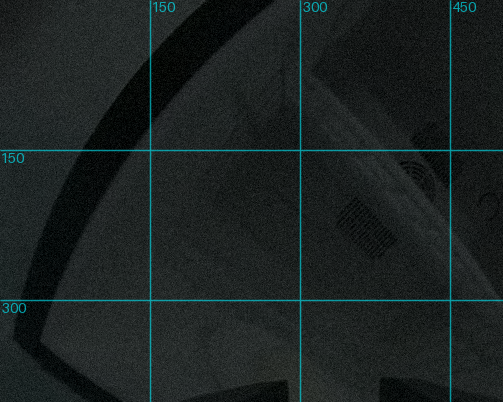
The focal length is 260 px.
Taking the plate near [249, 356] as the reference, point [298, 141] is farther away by 9 cm.
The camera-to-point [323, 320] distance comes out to 33 cm.
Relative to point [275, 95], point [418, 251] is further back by 12 cm.
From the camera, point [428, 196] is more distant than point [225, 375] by 10 cm.
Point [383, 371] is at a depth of 30 cm.
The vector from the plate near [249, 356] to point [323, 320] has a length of 16 cm.
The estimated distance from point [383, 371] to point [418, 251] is 19 cm.
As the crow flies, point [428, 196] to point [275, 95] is 23 cm.
